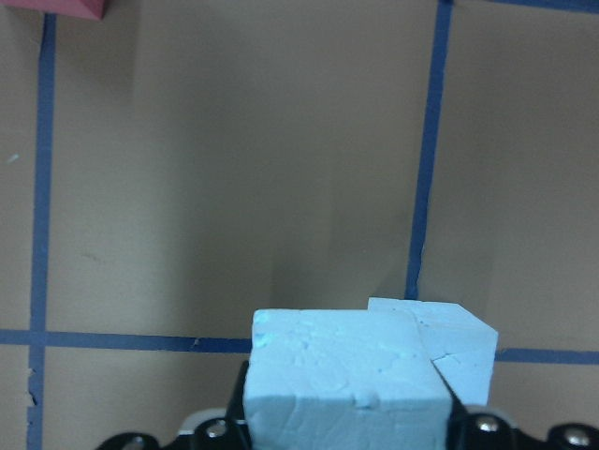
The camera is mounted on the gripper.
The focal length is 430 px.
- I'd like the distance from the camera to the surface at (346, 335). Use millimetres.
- 143 millimetres
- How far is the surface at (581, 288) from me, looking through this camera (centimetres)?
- 28.3 centimetres
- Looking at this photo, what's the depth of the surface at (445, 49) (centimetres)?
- 26.2 centimetres
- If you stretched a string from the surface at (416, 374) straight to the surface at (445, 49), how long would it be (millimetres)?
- 211 millimetres
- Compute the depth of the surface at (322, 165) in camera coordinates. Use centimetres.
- 26.6 centimetres
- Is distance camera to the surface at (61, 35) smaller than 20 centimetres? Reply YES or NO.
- NO
